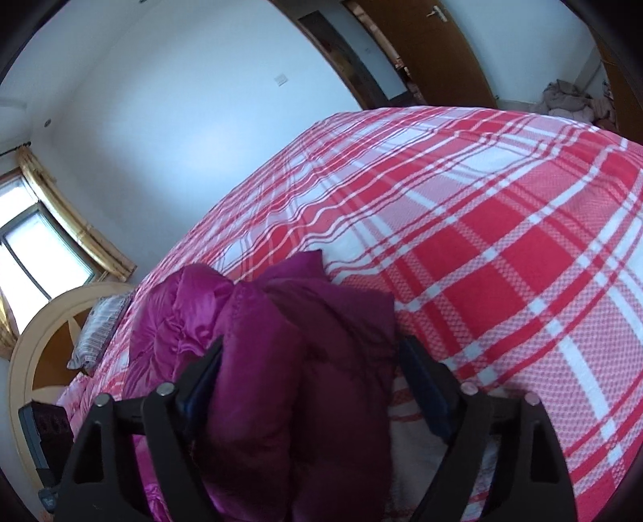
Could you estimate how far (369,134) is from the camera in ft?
1.258

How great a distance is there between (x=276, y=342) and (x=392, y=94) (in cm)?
413.3

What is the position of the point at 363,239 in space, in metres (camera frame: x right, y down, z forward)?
(0.039, -0.027, 0.186)

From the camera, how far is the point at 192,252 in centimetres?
67.3

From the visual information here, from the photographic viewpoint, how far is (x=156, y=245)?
7.046 ft

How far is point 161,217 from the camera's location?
2.014m

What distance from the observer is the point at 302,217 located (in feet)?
0.972

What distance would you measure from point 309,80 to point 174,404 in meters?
2.262

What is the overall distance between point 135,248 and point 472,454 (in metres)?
2.684

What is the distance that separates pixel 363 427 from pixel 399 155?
0.269 meters

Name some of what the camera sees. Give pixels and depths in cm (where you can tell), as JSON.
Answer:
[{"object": "plaid cover", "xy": [502, 241], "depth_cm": 10.2}, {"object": "curved headboard", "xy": [44, 341]}, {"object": "window", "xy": [36, 248]}, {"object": "pillow", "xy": [101, 329]}, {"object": "jacket", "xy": [289, 361], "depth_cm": 8.4}]

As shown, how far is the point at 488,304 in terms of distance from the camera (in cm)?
9.2

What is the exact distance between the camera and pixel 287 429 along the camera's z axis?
7.4 cm

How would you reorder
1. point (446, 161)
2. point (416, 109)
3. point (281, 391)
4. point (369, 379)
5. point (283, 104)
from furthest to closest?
1. point (283, 104)
2. point (416, 109)
3. point (446, 161)
4. point (369, 379)
5. point (281, 391)

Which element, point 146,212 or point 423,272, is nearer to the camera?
point 423,272

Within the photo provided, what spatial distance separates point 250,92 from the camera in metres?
1.578

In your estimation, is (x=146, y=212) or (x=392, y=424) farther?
(x=146, y=212)

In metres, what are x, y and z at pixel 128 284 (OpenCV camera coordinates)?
(-1.490, 0.079, 1.583)
